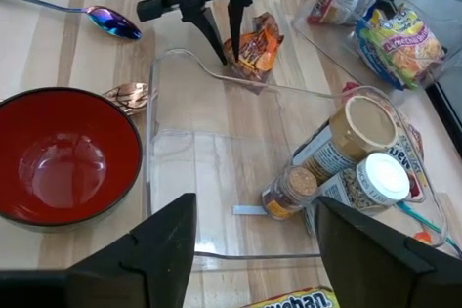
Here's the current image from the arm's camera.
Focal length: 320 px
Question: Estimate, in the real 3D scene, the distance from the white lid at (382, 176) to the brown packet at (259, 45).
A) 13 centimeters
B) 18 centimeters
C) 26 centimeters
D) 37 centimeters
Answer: C

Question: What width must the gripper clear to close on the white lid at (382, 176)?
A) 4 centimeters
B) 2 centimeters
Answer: A

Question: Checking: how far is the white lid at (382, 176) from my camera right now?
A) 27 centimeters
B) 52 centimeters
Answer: A

